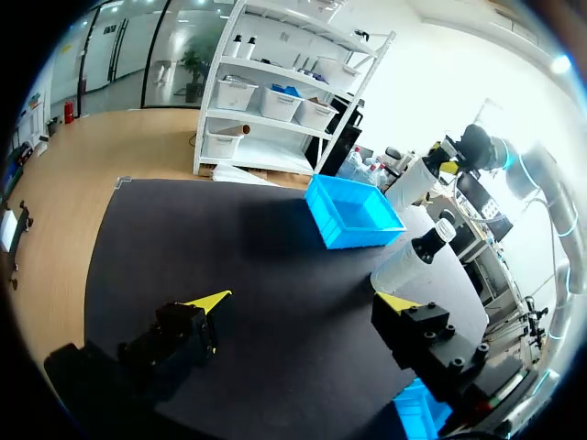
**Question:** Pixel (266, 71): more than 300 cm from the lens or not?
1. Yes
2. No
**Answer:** 2

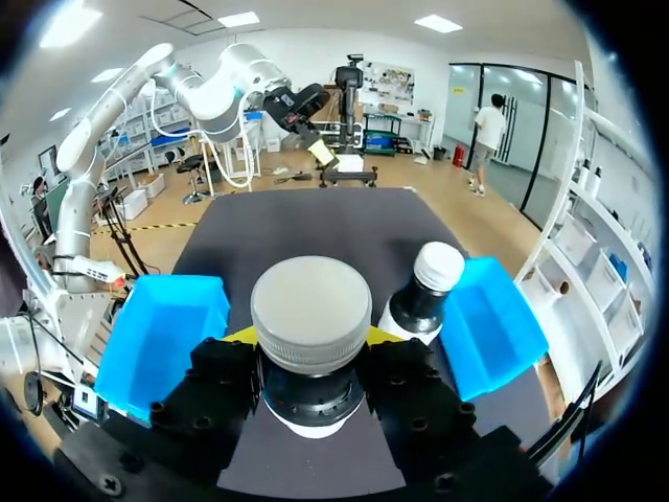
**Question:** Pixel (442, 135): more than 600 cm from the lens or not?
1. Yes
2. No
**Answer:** 2

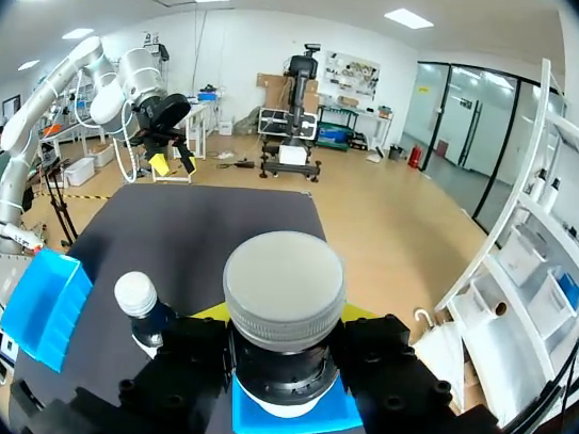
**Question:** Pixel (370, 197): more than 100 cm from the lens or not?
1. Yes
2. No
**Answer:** 1

